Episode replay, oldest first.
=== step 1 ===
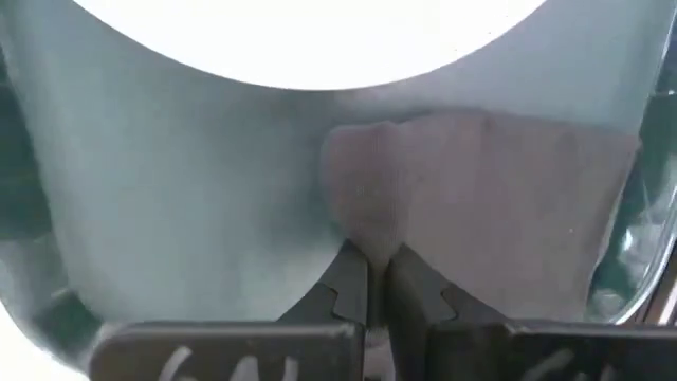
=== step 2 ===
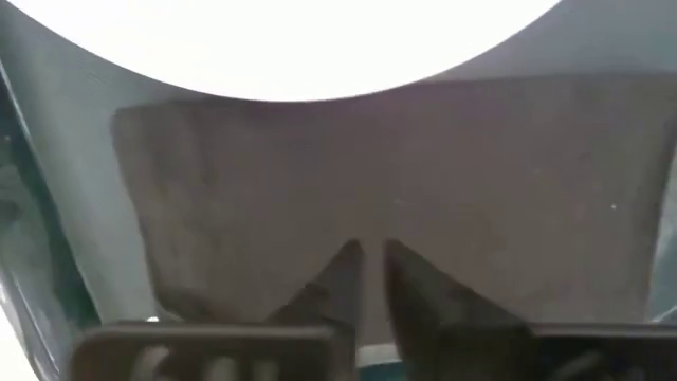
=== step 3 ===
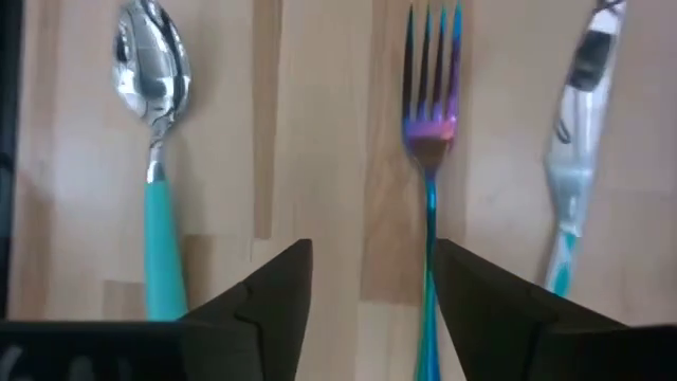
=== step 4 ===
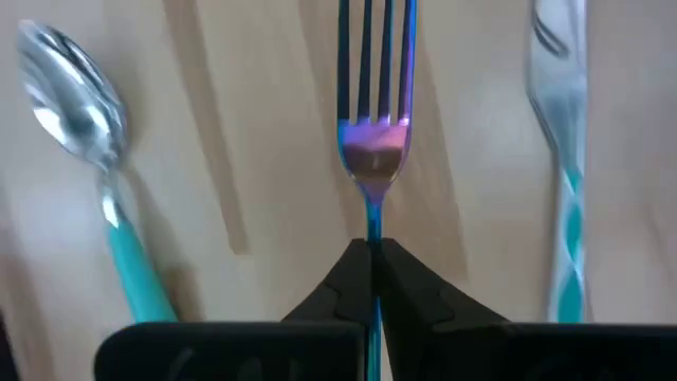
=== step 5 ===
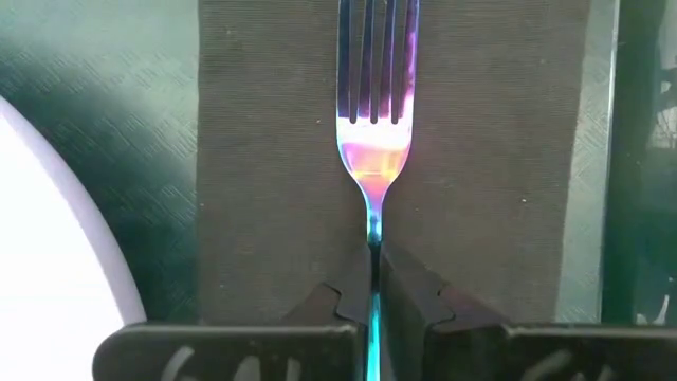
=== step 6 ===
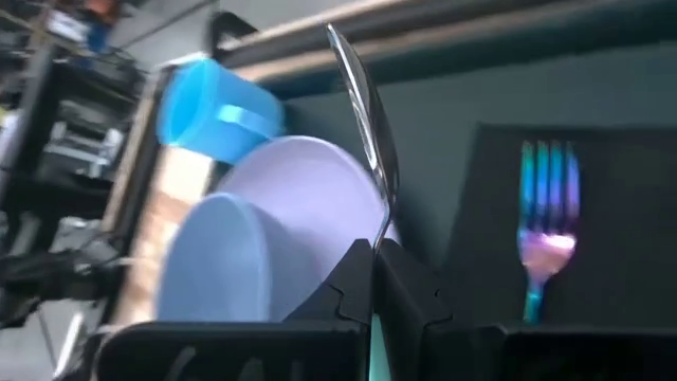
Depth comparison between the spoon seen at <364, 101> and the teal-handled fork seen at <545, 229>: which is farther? The teal-handled fork
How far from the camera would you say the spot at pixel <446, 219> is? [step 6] 22.4 cm
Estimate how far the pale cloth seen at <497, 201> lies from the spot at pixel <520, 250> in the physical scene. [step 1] 3.5 cm
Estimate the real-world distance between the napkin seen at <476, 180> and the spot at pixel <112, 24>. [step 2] 14.8 cm
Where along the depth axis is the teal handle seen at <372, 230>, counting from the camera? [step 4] 11.1 cm
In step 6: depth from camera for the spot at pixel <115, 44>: 369.3 cm
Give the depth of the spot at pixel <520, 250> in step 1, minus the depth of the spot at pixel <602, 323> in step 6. 3.2 cm
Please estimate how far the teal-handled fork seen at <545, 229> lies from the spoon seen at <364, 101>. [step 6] 13.2 cm
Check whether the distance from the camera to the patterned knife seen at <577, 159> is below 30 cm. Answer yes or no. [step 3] Yes
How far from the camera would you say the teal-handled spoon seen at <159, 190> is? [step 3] 16.1 cm
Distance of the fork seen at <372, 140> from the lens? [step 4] 10.9 cm
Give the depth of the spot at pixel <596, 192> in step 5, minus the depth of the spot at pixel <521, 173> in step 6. -8.6 cm
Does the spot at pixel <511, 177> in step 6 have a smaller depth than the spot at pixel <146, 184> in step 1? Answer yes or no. No
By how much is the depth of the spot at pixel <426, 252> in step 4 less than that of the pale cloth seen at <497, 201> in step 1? 4.2 cm
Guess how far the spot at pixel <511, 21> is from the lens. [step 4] 12.8 cm
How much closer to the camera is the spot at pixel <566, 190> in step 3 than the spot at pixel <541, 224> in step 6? 3.6 cm
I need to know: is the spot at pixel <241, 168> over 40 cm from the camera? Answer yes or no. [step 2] No
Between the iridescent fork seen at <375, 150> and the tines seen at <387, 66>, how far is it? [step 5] 2.7 cm
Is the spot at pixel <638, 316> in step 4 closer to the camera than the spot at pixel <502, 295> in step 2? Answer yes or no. Yes
